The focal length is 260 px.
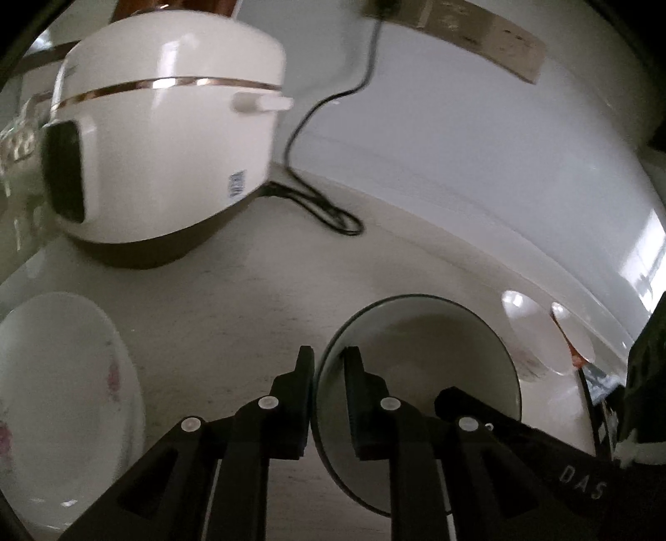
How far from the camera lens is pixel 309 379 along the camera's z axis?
0.095 m

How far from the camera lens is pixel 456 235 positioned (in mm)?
344

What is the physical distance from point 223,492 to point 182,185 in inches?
7.34

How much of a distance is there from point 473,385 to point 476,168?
292mm

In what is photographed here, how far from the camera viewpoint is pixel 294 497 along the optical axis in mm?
101

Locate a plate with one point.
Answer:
[63,408]

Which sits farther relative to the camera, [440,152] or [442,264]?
[442,264]

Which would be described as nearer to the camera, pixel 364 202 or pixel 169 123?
pixel 169 123

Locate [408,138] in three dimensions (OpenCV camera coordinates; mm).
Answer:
(106, -192, 293)

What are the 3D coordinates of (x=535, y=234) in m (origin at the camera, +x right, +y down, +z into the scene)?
(0.314, -0.074, 0.294)

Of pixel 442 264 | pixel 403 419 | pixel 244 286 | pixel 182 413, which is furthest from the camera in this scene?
pixel 442 264

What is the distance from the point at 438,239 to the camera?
35.1cm

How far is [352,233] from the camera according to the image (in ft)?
1.066

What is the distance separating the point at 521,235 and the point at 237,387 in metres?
0.407

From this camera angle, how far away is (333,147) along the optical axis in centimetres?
33.1

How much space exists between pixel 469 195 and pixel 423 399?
0.967 feet

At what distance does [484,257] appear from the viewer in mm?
341

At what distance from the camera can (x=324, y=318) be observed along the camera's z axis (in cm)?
20.9
